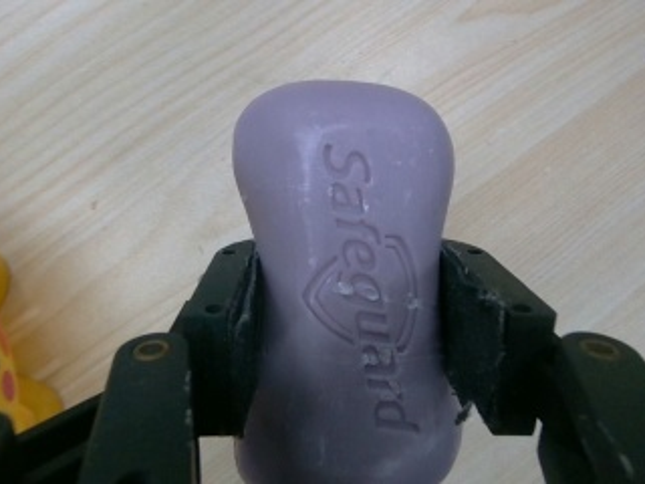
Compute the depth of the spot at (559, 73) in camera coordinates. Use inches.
Roughly 8.4 inches.

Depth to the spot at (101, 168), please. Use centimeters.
The depth is 18.7 centimeters.

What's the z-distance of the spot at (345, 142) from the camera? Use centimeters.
7.2 centimeters.

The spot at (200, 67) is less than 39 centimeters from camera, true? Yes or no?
Yes.

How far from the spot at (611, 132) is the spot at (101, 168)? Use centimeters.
My estimate is 23.9 centimeters.

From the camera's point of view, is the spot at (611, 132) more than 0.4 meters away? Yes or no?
No.

